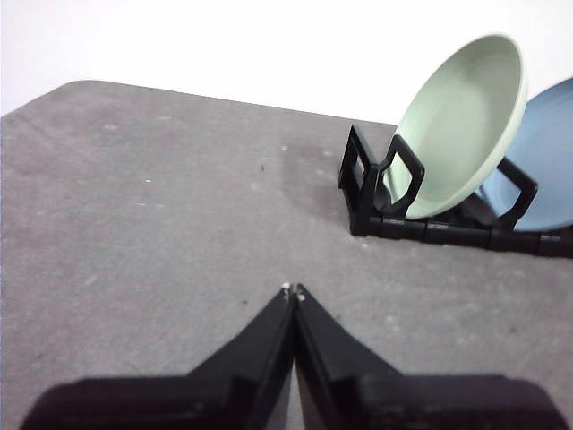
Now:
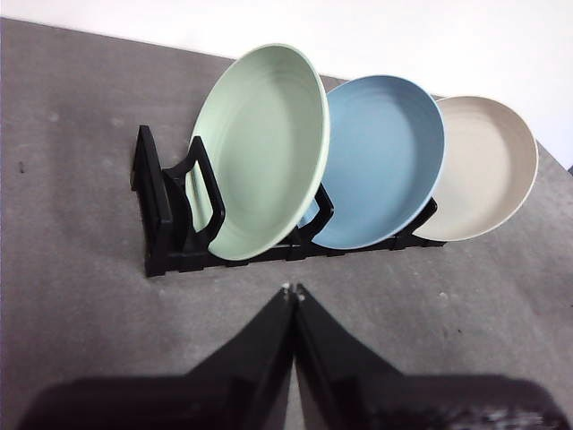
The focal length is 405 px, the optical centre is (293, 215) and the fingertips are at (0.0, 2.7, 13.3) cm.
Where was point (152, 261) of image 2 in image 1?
[355, 222]
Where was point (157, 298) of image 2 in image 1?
[360, 249]
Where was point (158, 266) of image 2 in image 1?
[361, 227]
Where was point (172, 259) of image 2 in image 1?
[373, 224]
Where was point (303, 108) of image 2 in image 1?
[502, 80]
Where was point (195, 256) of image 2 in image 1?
[393, 224]
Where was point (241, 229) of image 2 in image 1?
[434, 201]
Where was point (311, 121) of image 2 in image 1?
[509, 85]
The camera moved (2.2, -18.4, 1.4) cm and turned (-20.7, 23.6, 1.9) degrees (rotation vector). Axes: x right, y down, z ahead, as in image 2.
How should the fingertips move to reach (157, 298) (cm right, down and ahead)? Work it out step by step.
Match in image 1: (360, 249)
Lens distortion: small
With the camera's turn undone = (360, 249) rotated by (20.7, -23.6, -1.9) degrees = (186, 97)
Disparity in y = 97 - 298 = -201 px
Pixels from centre = 97 - 215 = -118 px
Depth = (focal length * move down - pixels from centre * move ahead) / disparity = (405 * (-18.4) - (-118) * 1.4) / (-201) = (-7452 - (-165.2)) / (-201) = -7286.8 / (-201) = 36.3 cm
Right of the camera = (x - centre x) * depth / focal length = (157 - 293) * 36.3 / 405 = -12.2 cm
Down from the camera = (y - centre y) * depth / focal length = (298 - 215) * 36.3 / 405 = 7.4 cm
Offset = (right, down, depth) - fingertips = (-12.2, 7.4, 36.3) - (0.0, 2.7, 13.3) = (-12.2, 4.7, 23.0) cm
Would the fingertips close on that exact spot? no
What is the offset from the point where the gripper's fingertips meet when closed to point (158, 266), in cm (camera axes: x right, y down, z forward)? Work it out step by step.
Match in image 1: (361, 227)
Lens distortion: small
With the camera's turn undone = (361, 227) rotated by (20.7, -23.6, -1.9) degrees = (186, 73)
Disparity in y = 73 - 266 = -193 px
Pixels from centre = 73 - 215 = -142 px
Depth = (focal length * move down - pixels from centre * move ahead) / disparity = (405 * (-18.4) - (-142) * 1.4) / (-193) = (-7452 - (-198.8)) / (-193) = -7253.2 / (-193) = 37.6 cm
Right of the camera = (x - centre x) * depth / focal length = (158 - 293) * 37.6 / 405 = -12.5 cm
Down from the camera = (y - centre y) * depth / focal length = (266 - 215) * 37.6 / 405 = 4.7 cm
Offset = (right, down, depth) - fingertips = (-12.5, 4.7, 37.6) - (0.0, 2.7, 13.3) = (-12.5, 2.0, 24.3) cm
Would the fingertips close on that exact spot? no
